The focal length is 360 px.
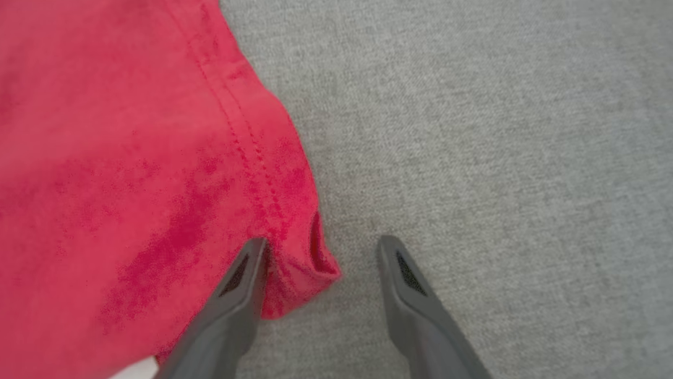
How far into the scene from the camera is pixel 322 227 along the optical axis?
0.337 ft

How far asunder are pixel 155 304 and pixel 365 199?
6.6 cm

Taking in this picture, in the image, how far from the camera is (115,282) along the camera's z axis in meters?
0.093

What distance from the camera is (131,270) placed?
9.4 cm

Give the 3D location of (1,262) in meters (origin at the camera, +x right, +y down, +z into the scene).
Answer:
(-0.098, 0.021, 0.097)

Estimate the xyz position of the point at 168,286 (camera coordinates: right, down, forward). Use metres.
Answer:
(-0.047, 0.027, 0.095)

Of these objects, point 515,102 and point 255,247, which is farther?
point 515,102

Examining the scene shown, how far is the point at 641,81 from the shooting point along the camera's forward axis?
0.120 m

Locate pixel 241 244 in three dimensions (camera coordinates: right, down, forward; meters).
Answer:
(-0.027, 0.016, 0.099)

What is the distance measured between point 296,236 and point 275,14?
9.3 cm

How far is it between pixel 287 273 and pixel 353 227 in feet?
0.075

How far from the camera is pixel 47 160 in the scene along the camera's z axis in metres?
0.105

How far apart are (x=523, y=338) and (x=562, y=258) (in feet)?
0.084

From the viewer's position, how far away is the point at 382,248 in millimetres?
94

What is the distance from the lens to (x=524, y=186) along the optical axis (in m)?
0.106

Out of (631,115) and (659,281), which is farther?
(631,115)

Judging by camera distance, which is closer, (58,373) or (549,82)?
(58,373)

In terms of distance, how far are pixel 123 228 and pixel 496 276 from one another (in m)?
0.105

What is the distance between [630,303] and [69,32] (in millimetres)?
201

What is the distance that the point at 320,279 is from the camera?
9.3 centimetres

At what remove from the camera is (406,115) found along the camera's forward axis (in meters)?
0.117
